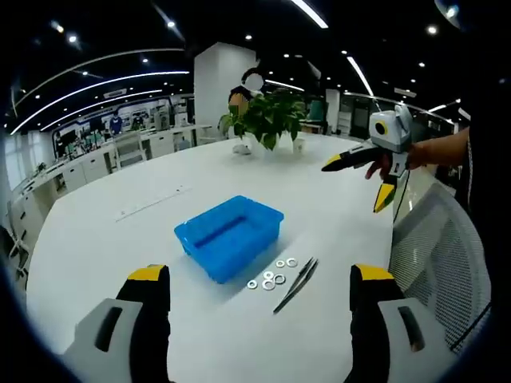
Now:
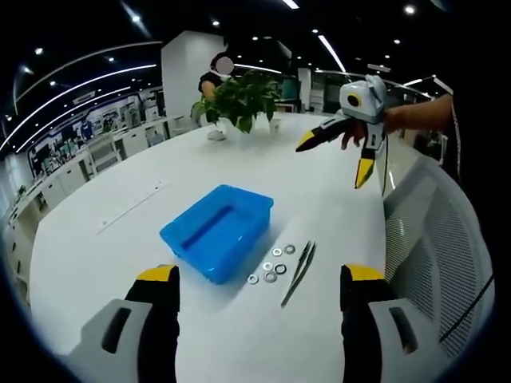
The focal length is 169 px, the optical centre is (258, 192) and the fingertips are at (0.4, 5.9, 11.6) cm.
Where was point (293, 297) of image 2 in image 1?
[287, 306]
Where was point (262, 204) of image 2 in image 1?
[273, 217]
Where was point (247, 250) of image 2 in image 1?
[252, 257]
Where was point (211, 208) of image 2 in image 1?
[226, 215]
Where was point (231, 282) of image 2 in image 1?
[232, 284]
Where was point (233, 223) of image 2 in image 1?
[244, 230]
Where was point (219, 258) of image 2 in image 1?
[225, 261]
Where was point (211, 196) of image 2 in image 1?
[227, 204]
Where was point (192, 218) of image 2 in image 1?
[207, 221]
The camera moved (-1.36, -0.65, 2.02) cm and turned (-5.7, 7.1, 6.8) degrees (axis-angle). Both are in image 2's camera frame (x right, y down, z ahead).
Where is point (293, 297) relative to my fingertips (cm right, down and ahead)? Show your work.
Match in image 1: (287, 306)
Lens distortion: too large to triangulate
Estimated depth ≈ 18.9 cm
Right of the camera ≈ 4.6 cm
Down from the camera ≈ 14.0 cm
Offset = (right, down, depth) − fingertips = (4.6, 14.0, 18.9) − (0.4, 5.9, 11.6) = (4.2, 8.1, 7.3) cm
Is that point where the fingertips would close? no
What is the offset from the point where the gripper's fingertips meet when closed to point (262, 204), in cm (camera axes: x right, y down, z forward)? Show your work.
Match in image 1: (273, 217)
Lens distortion: small
Corrected for the turn = (273, 217) rotated by (5.7, -7.1, -6.8) degrees = (254, 199)
Disparity in x = 254 − 262 = -8 px, too small to triangulate
Estimated depth ≈ 30.0 cm
Right of the camera = (x − centre x) × depth / focal length = (262 − 258) × 30.0 / 169 = 0.7 cm
Down from the camera = (y − centre y) × depth / focal length = (204 − 192) × 30.0 / 169 = 2.1 cm
Offset = (right, down, depth) − fingertips = (0.7, 2.1, 30.0) − (0.4, 5.9, 11.6) = (0.3, -3.8, 18.4) cm
Is that point where the fingertips would close? no
